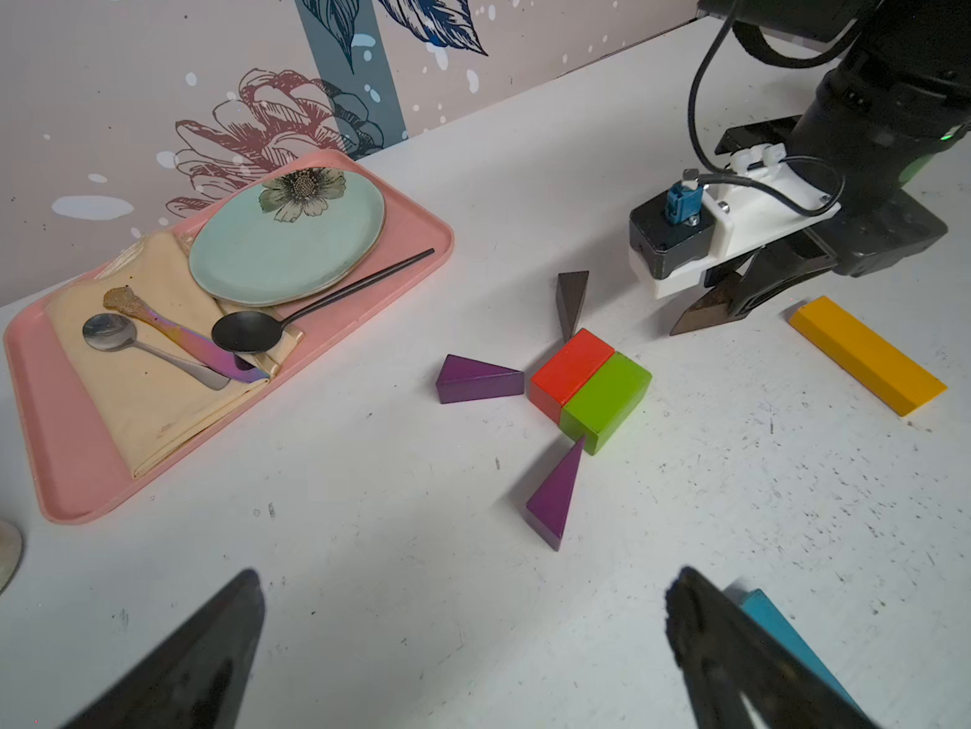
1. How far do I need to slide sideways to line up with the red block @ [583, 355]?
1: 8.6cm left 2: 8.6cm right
2
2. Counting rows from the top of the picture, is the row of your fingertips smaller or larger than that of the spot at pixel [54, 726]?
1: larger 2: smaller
2
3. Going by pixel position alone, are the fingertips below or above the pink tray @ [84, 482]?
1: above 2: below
2
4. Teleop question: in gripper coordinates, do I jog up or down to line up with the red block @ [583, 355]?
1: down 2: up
1
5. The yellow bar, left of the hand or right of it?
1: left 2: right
2
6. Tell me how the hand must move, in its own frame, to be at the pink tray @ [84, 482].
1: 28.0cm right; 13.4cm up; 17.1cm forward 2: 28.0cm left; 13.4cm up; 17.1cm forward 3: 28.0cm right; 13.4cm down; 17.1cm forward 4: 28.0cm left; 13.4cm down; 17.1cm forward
4
